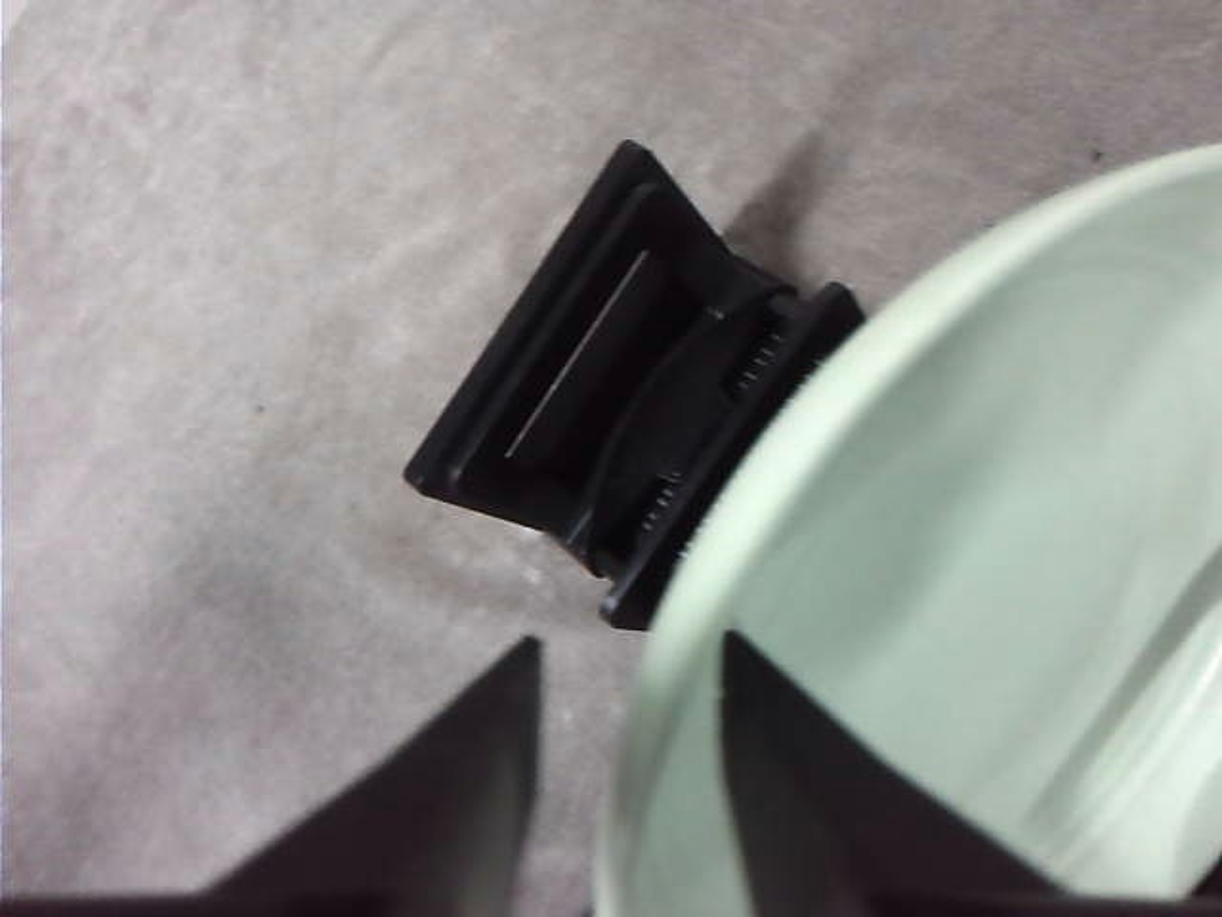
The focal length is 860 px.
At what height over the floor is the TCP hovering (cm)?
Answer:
16.0
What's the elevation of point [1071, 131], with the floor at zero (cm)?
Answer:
0.0
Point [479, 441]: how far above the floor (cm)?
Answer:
7.4
